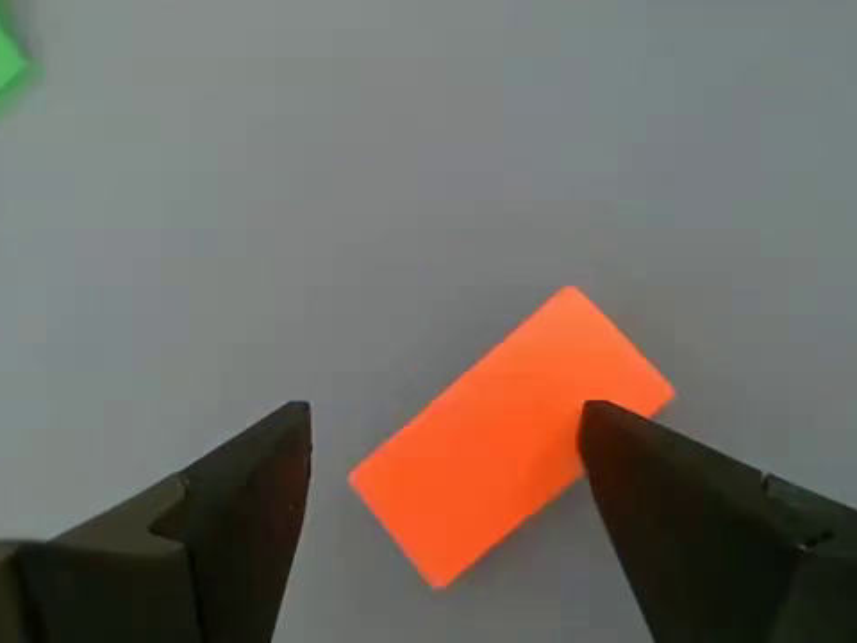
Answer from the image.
The width of the orange-red block is 1 inch.
The span of the orange-red block along its longest direction is 2 inches.
From the lens, the orange-red block is about 4 inches away.
